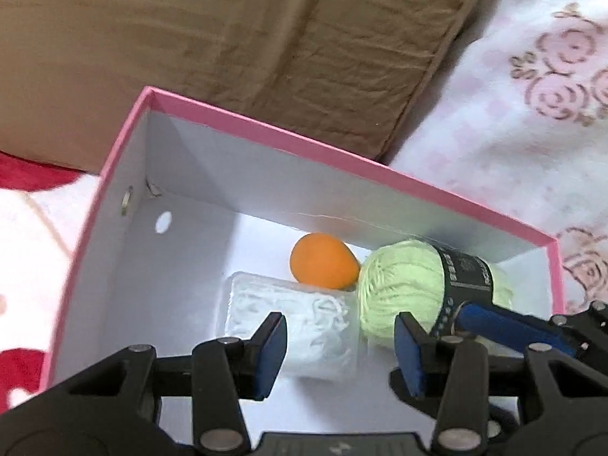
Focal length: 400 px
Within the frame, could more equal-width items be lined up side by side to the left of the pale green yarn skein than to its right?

yes

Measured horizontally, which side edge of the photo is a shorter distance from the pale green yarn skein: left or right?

right

